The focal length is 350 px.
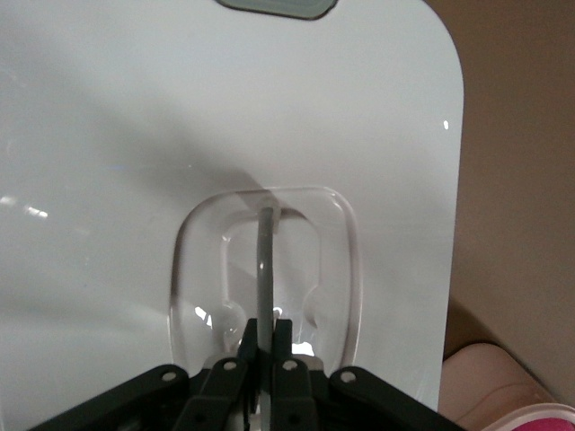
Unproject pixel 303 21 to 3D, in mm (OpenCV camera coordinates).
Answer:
(5, -82, 144)

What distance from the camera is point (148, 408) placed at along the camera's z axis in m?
0.101

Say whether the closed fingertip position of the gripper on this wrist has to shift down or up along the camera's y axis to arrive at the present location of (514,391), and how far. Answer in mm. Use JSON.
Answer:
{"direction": "down", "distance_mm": 141}

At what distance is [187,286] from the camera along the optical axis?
6.19 inches

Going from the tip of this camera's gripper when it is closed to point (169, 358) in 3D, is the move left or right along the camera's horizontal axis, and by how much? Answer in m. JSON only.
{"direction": "left", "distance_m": 0.046}

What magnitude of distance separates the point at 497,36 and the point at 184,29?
0.375 m

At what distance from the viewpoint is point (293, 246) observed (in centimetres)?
16.9

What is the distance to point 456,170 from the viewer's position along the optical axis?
0.602 feet

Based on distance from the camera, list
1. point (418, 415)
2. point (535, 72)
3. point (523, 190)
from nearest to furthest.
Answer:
point (418, 415) → point (535, 72) → point (523, 190)

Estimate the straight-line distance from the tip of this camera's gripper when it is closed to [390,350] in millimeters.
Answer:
74

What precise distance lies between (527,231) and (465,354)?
192 millimetres

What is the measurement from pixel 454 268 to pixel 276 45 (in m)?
0.423

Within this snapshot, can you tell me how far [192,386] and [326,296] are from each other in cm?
8.7

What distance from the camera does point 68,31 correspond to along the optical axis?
0.409ft

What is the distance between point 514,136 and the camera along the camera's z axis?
0.411 meters

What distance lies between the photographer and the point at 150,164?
0.468 feet

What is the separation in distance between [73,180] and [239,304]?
0.287 ft

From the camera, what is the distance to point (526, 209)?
1.459 ft

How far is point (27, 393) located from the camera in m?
0.182

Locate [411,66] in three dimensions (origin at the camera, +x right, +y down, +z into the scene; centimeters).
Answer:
(5.7, -7.1, 16.2)

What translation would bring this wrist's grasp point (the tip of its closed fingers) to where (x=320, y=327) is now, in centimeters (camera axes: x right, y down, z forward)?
(2.6, -0.5, 1.9)

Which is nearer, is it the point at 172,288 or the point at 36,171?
the point at 36,171

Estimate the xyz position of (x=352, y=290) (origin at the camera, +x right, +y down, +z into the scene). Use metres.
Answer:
(0.033, 0.038, 0.184)

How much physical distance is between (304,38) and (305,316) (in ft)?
0.431

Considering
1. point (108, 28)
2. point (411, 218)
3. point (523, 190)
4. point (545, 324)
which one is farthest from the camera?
point (545, 324)

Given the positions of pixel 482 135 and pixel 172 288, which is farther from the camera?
pixel 482 135

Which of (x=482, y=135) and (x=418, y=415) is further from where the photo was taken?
(x=482, y=135)
